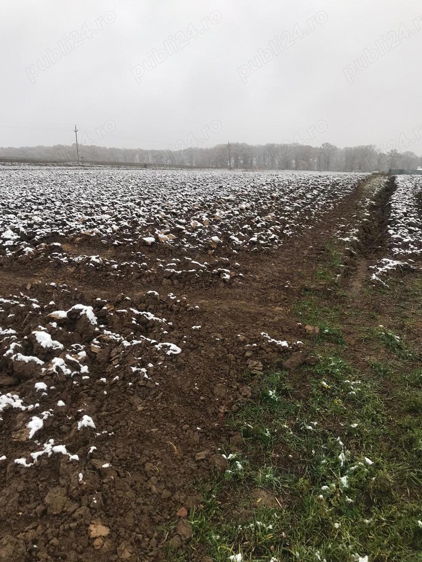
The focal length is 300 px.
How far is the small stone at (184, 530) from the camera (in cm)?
252.5
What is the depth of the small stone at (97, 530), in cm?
242.2
